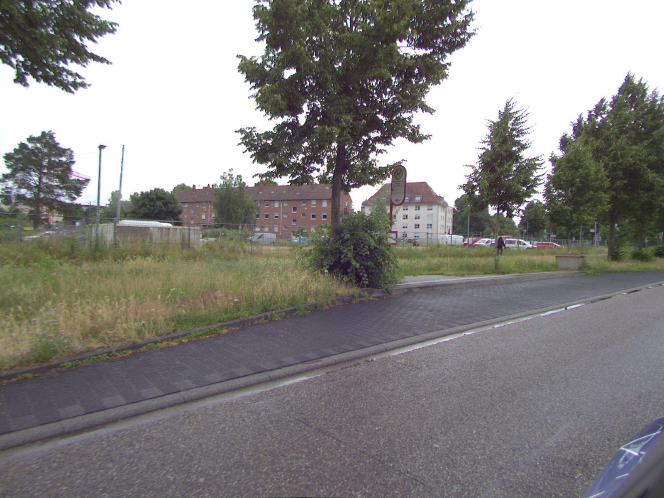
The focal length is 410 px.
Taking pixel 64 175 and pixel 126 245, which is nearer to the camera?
pixel 126 245

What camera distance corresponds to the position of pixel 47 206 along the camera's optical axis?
207 ft

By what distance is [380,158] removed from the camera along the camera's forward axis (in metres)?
13.0

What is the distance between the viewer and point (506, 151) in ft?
58.3

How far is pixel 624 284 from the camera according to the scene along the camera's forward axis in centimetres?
1696

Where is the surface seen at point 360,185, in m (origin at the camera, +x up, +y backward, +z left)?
(1.90, -12.88, -0.88)

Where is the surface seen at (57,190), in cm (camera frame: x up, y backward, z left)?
(919, -6381, 4456)

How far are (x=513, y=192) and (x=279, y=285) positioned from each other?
13.0 metres

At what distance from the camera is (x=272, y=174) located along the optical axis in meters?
10.6

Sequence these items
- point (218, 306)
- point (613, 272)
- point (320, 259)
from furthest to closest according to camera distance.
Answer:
point (613, 272) → point (320, 259) → point (218, 306)

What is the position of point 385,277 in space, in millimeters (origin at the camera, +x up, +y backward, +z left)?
(-786, -12135, -1546)

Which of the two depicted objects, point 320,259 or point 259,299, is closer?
point 259,299

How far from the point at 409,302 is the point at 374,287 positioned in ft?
4.09

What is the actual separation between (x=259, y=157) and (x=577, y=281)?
546 inches

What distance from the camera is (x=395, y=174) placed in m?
12.8

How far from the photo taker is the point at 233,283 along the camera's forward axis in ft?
28.5

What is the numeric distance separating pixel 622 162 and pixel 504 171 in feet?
54.0

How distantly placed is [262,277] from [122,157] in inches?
1320

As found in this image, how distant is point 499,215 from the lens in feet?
61.8

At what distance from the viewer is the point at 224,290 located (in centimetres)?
775

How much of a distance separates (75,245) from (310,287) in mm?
11973

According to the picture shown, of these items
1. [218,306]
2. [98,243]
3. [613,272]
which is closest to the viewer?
[218,306]

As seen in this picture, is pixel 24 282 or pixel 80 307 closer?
pixel 80 307
